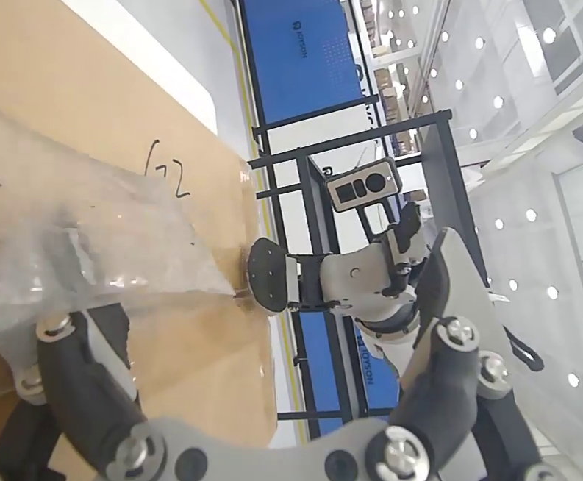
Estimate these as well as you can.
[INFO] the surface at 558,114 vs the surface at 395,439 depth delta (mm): 3788
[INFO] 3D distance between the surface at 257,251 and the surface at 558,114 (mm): 4852
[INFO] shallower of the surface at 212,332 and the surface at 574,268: surface at 212,332
